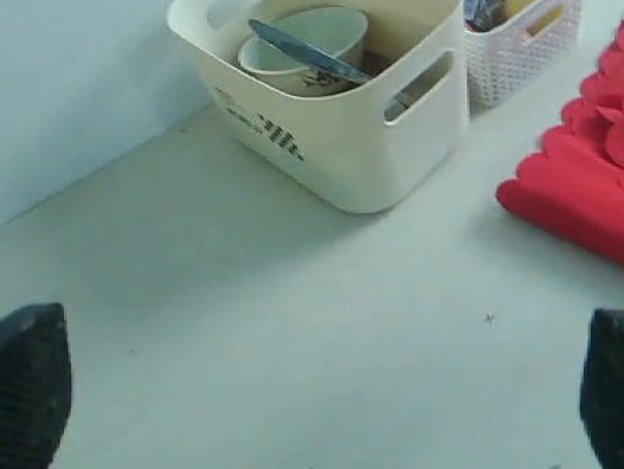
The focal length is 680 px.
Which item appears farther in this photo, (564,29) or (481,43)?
(564,29)

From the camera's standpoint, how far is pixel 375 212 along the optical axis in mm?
576

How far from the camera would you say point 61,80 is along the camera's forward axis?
0.634 metres

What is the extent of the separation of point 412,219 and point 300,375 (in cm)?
15.5

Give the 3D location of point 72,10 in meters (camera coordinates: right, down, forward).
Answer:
(-0.212, -0.198, 0.599)

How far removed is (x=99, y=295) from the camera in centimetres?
60.6

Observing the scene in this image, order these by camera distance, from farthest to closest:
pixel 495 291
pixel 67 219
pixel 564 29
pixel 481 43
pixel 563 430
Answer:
pixel 67 219, pixel 564 29, pixel 481 43, pixel 495 291, pixel 563 430

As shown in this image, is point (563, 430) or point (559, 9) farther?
point (559, 9)

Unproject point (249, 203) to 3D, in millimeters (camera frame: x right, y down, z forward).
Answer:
(-57, -28, 625)

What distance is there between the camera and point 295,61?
61.8 cm

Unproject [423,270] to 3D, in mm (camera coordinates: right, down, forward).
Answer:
(85, 28, 529)

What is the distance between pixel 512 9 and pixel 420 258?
265 mm

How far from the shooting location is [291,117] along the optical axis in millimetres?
503

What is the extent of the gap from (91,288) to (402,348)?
11.26 inches

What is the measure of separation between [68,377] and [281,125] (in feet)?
1.391

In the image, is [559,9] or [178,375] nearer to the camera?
[178,375]

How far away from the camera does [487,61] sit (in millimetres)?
572

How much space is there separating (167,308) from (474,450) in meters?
0.269

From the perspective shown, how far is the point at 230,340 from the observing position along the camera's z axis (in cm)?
54.0

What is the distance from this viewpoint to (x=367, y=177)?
1.741 ft

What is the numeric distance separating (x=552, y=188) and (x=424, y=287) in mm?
120

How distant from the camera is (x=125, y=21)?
0.628m

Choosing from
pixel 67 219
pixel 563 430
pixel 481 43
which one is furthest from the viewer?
pixel 67 219
